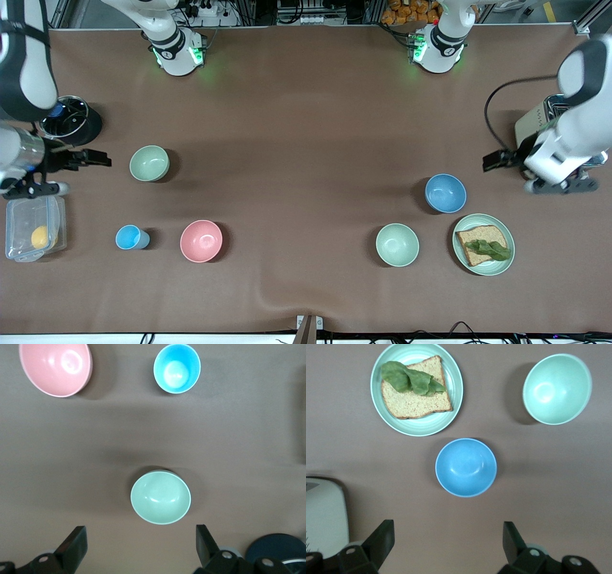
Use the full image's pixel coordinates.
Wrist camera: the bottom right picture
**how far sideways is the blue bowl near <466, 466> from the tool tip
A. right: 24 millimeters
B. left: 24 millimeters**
A.

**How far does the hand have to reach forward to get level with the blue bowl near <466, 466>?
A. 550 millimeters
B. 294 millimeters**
B.

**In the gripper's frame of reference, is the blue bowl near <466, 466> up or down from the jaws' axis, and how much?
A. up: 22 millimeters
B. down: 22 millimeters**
A.

